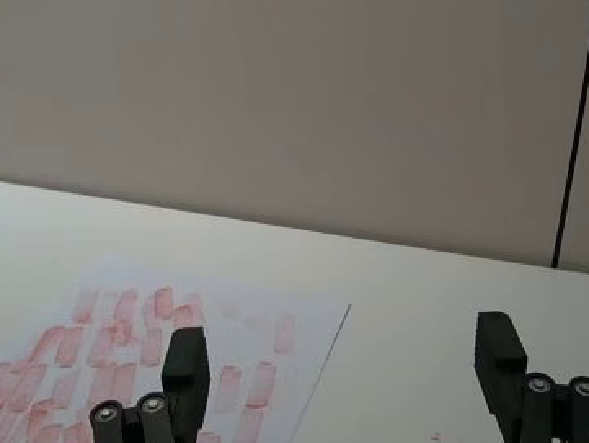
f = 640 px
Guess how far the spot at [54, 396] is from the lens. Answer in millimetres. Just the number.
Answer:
401
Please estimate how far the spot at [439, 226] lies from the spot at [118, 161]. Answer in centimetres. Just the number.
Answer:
30.2
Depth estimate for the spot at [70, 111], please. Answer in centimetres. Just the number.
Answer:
60.3
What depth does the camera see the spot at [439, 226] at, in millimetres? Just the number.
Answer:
526
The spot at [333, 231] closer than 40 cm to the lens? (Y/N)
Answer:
N
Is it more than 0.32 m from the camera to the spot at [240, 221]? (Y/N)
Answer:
Y
